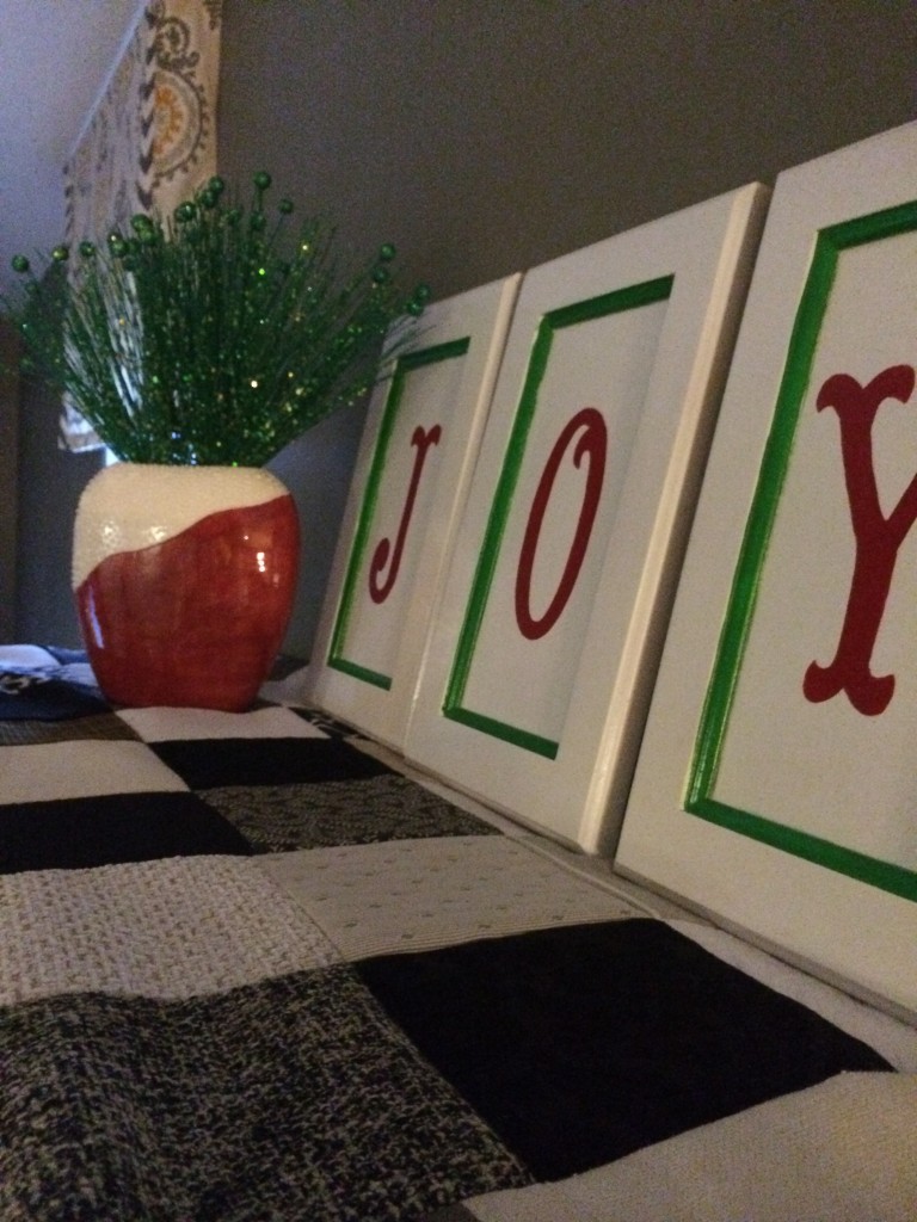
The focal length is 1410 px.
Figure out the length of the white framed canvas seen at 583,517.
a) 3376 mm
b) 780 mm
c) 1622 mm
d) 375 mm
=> d)
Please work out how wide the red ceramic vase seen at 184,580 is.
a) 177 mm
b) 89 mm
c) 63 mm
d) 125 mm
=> a)
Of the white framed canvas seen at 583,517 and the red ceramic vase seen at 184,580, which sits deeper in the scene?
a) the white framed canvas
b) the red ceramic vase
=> b)
